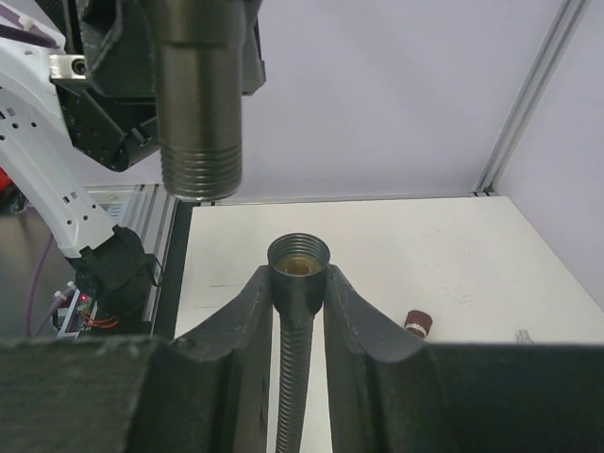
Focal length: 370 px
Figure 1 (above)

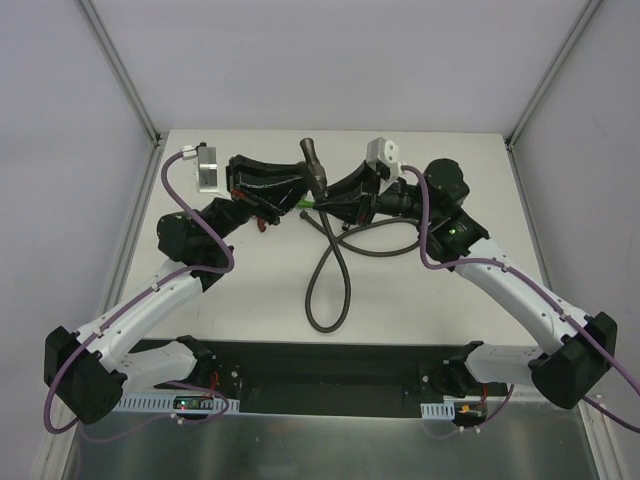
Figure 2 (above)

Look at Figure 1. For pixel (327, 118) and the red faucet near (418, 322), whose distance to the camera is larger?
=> pixel (327, 118)
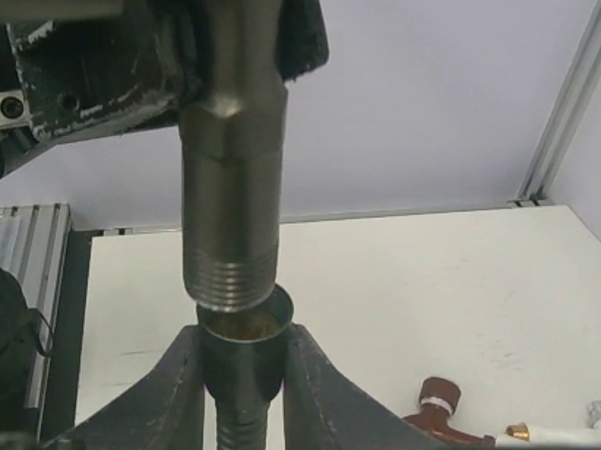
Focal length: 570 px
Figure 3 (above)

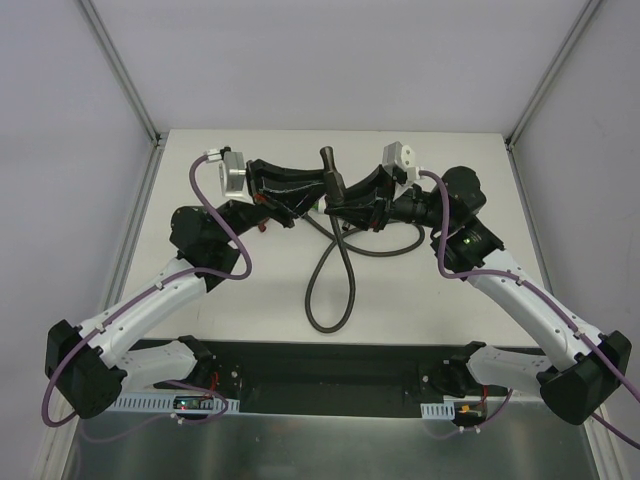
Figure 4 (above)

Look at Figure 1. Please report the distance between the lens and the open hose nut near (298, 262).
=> approx. 0.138 m
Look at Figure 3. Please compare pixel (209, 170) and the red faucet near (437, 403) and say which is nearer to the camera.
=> pixel (209, 170)
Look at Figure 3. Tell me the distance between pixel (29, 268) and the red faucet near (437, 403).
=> approx. 0.511 m
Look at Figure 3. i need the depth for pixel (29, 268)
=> approx. 0.695 m
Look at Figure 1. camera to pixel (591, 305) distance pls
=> approx. 0.617 m
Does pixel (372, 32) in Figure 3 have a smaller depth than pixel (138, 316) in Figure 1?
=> no
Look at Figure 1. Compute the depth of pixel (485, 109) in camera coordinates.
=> approx. 0.759 m
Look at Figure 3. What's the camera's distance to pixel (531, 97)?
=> approx. 0.854 m
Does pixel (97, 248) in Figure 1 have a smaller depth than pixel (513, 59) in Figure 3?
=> yes
